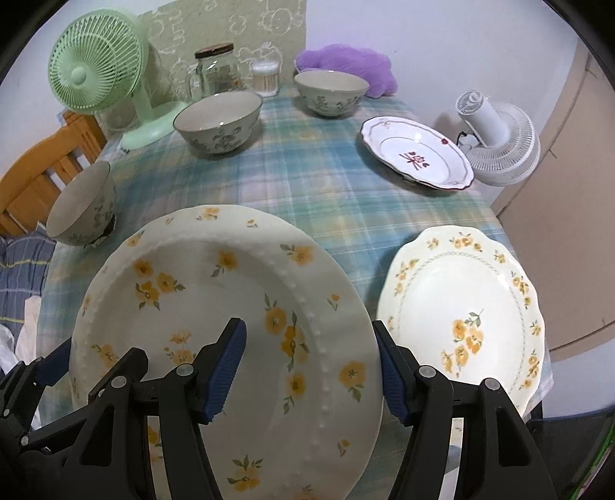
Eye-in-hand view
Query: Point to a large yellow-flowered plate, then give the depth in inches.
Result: (251, 282), 5.1in
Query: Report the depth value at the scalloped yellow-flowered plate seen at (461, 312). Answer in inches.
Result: About 7.9in from the camera.
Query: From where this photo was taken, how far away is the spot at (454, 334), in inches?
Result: About 7.5in from the camera.
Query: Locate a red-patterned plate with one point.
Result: (417, 152)
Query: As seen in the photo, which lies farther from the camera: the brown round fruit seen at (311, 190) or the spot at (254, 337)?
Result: I can't tell, because I don't see any brown round fruit.
